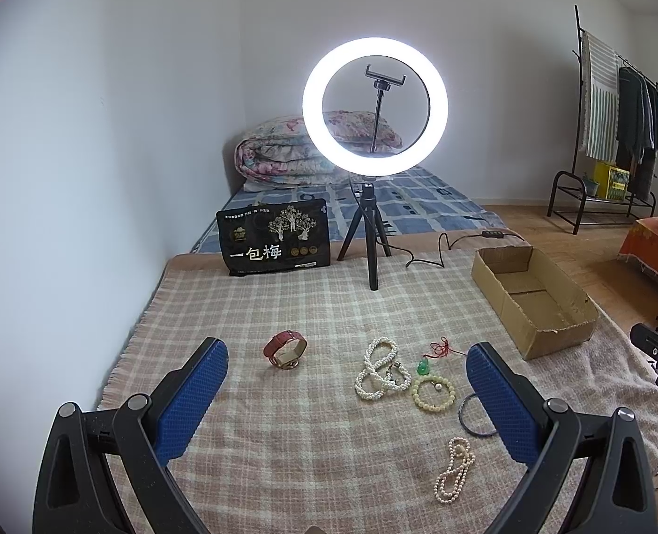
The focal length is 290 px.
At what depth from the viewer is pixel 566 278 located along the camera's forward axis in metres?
0.430

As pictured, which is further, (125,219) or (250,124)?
(250,124)

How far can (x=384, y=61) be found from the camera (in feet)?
1.317

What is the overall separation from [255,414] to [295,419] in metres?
0.054

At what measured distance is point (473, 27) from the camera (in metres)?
1.203

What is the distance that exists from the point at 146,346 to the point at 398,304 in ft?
1.521

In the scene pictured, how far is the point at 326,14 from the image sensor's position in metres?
1.194

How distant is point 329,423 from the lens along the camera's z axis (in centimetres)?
32.2

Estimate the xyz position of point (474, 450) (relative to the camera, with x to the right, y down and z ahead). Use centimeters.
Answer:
(17.0, 22.1, 26.1)

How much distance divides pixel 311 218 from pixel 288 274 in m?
0.131

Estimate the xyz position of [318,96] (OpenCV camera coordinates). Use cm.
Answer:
(-2.1, -28.4, 42.3)

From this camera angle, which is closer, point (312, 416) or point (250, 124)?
point (312, 416)

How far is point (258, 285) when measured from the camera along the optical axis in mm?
588

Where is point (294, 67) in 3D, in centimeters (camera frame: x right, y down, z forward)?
(-21.6, -113.9, 136.5)

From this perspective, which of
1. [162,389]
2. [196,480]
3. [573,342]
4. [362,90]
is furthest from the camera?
[362,90]

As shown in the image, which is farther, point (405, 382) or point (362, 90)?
point (362, 90)

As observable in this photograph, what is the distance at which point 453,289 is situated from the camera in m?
0.540

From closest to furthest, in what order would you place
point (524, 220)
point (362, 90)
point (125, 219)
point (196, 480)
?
point (196, 480), point (125, 219), point (362, 90), point (524, 220)

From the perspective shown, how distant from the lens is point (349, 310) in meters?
0.511

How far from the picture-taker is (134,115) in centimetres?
45.8

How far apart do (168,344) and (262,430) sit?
24.3 cm

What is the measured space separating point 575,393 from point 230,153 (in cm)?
145.6

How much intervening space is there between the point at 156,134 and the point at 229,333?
0.520 meters
